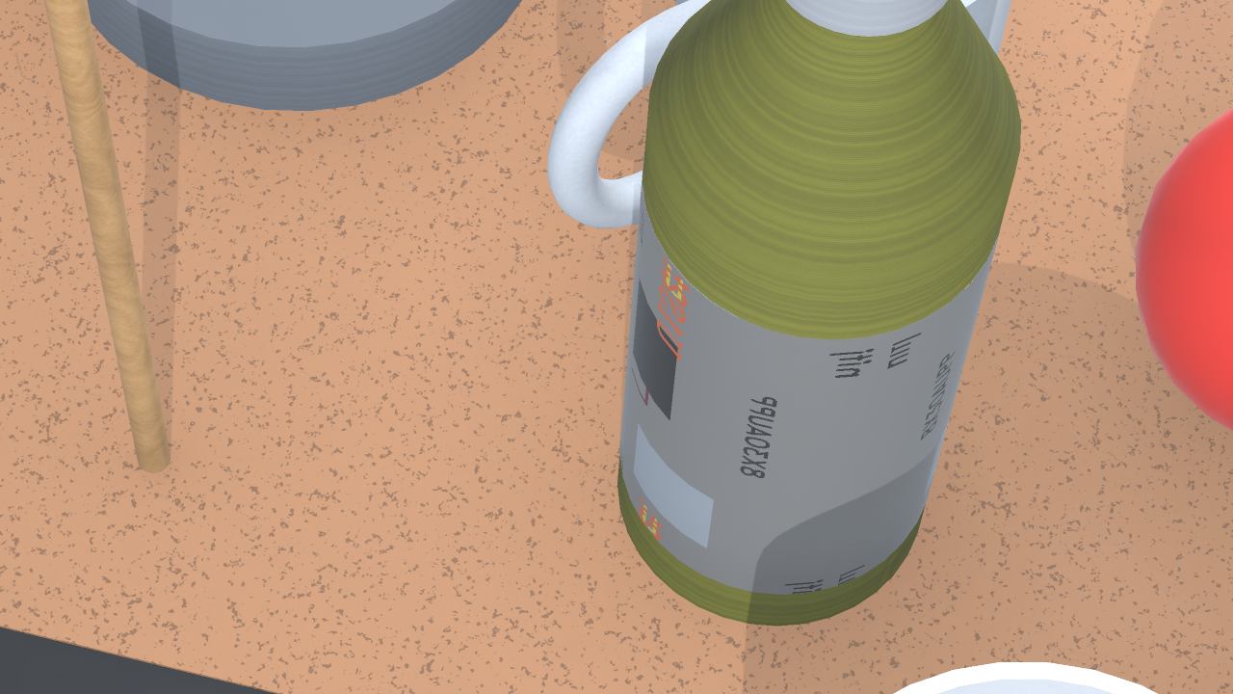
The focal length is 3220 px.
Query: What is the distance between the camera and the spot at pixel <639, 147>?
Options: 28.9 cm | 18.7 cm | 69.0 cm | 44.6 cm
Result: 69.0 cm
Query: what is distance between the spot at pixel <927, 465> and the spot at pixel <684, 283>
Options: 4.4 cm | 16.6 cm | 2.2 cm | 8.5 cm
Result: 8.5 cm
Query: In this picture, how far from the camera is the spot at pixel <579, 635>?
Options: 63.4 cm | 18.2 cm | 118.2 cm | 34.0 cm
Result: 63.4 cm
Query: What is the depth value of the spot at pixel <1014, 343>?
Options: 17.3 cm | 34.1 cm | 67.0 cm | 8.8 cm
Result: 67.0 cm
